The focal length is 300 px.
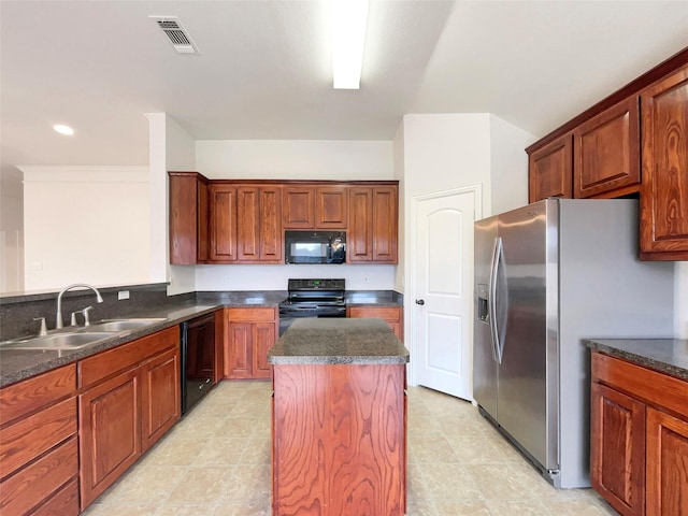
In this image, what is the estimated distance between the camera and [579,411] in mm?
1777

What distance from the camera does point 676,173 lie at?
1.56 m

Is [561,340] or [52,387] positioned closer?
[52,387]

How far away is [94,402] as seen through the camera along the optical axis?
160 cm

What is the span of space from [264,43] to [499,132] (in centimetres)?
221

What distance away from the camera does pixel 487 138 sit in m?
2.88

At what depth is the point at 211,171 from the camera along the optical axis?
155 inches

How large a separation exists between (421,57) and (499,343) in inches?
88.1

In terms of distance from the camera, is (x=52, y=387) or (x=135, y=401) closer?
(x=52, y=387)

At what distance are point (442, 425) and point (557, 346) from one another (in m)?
1.19

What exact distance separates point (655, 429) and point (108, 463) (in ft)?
9.14

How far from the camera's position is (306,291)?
379cm

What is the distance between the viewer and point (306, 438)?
4.74ft

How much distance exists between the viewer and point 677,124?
1.55 m

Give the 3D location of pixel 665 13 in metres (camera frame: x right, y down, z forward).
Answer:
(1.73, -1.31, 1.61)

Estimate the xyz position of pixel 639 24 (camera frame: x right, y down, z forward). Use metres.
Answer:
(1.68, -1.33, 1.70)

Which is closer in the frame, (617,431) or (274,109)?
(617,431)

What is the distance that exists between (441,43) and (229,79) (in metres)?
1.73

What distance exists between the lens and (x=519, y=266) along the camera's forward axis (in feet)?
6.63

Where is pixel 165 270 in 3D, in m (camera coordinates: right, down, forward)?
(-1.90, 0.13, 3.18)

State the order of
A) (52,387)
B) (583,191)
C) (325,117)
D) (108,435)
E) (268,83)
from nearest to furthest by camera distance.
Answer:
(52,387)
(108,435)
(583,191)
(268,83)
(325,117)

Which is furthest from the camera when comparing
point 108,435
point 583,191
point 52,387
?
point 583,191

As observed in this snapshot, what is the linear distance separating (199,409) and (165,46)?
2.98 metres
